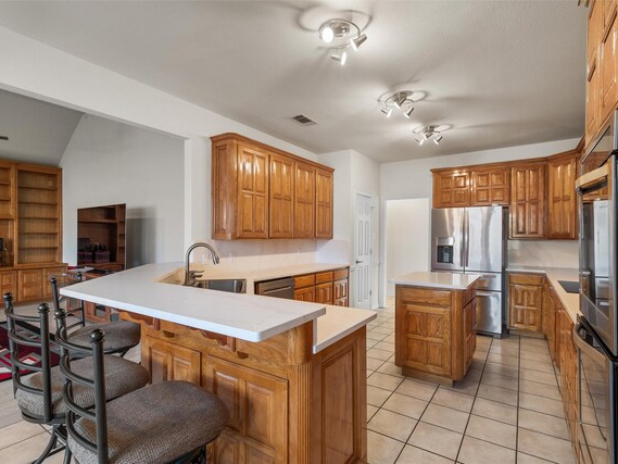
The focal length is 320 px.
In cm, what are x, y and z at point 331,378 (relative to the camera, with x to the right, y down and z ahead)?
(10, 66, 145)

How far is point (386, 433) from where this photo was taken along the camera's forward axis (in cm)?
220

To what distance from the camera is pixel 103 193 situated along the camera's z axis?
19.0 ft

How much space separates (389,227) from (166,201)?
15.6 ft

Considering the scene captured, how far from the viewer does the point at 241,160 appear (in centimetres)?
365

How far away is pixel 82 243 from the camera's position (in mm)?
5266

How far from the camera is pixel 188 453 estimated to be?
1.05 m

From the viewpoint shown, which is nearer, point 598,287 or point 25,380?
point 598,287

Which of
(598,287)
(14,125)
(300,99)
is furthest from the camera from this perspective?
(14,125)

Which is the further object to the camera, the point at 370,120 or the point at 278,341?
the point at 370,120

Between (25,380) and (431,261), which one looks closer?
(25,380)

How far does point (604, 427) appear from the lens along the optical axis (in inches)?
44.0

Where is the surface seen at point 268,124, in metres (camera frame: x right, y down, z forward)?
(-0.51, -1.36, 4.10)

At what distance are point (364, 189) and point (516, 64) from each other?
124 inches

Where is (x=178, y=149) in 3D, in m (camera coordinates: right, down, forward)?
(-1.80, -1.14, 4.52)

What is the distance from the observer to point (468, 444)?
2064 mm

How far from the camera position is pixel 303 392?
1256 millimetres

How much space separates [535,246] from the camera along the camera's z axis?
473cm

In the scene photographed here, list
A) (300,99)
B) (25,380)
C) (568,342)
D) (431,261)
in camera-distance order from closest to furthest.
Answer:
1. (25,380)
2. (568,342)
3. (300,99)
4. (431,261)

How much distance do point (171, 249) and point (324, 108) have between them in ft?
9.47

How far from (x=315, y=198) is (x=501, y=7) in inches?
127

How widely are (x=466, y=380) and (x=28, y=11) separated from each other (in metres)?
4.36

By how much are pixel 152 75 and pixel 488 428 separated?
3886 millimetres
